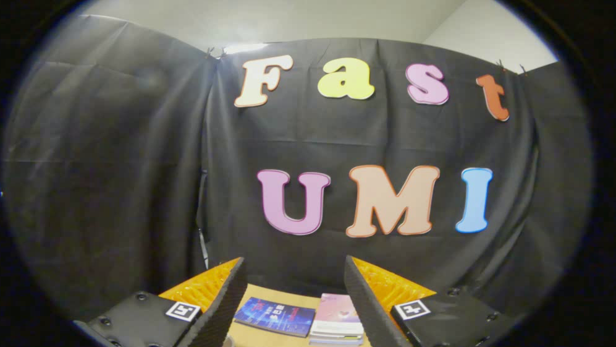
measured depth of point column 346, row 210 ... 0.740 m
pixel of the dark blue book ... column 274, row 316
